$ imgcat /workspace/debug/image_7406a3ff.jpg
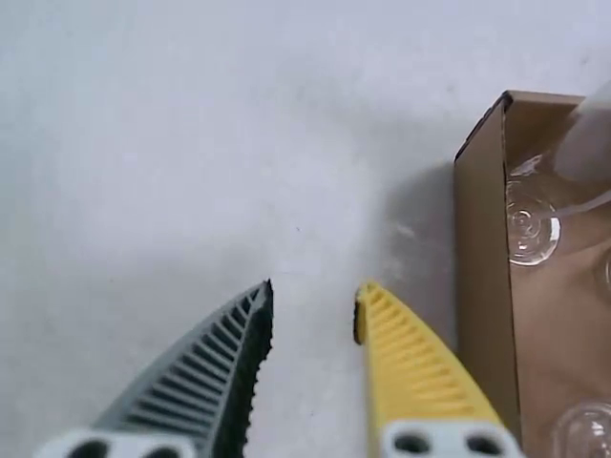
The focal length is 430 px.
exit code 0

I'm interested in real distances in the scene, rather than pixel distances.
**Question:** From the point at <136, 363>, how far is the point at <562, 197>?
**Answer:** approx. 20.0 cm

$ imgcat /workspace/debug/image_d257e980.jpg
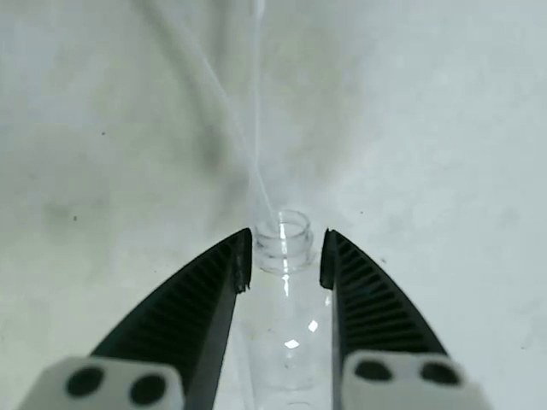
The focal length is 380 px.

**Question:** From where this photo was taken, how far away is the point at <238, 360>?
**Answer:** approx. 17.5 cm

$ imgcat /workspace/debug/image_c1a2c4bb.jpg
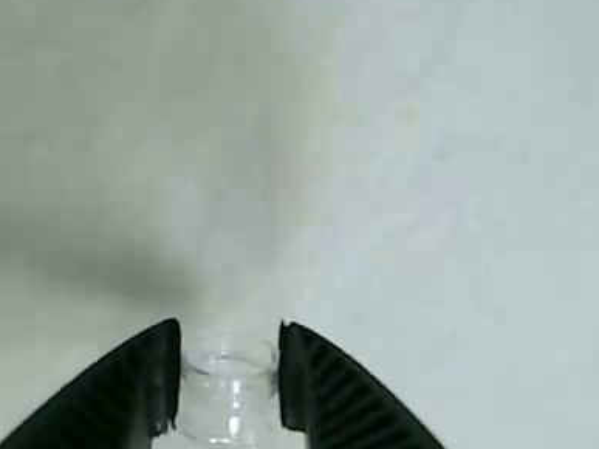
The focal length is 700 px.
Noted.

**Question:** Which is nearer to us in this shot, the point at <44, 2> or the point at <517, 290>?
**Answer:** the point at <44, 2>

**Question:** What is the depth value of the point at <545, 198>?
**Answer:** approx. 17.5 cm

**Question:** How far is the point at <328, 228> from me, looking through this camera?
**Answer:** approx. 15.8 cm

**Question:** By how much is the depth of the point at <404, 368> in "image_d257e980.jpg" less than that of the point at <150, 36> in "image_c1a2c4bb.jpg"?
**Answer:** 5.9 cm

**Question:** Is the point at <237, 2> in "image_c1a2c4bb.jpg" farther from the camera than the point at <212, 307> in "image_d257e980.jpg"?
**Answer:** yes

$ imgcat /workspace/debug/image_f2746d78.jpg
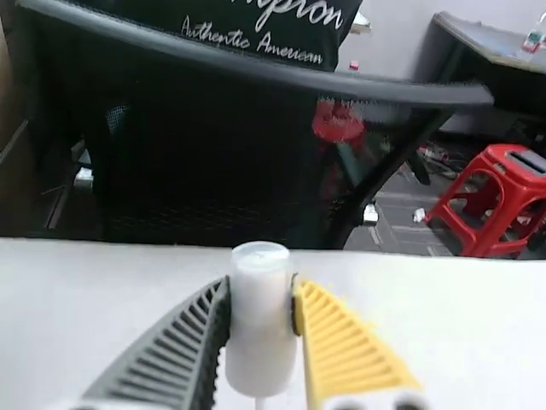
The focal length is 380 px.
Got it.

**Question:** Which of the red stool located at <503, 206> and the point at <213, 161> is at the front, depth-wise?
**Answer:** the point at <213, 161>

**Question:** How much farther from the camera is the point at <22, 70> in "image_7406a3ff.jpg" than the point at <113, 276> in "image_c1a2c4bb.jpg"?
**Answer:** 6.7 cm

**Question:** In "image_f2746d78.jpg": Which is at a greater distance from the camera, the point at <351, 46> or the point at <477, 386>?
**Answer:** the point at <351, 46>

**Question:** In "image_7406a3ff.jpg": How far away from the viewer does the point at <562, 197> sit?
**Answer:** approx. 20.2 cm

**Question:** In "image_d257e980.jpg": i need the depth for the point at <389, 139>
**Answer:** approx. 14.1 cm

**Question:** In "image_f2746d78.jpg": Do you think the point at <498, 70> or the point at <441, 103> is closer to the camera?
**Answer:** the point at <441, 103>

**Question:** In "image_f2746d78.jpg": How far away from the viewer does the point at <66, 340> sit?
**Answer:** approx. 30.1 cm

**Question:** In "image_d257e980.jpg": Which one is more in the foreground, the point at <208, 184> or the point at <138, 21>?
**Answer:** the point at <138, 21>

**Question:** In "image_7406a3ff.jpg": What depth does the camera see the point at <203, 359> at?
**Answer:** approx. 9.8 cm

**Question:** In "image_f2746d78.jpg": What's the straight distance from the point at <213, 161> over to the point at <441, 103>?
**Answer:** approx. 31.6 cm

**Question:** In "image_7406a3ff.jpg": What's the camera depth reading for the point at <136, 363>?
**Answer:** approx. 16.9 cm

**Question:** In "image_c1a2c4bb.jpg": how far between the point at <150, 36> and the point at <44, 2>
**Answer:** approx. 2.0 cm

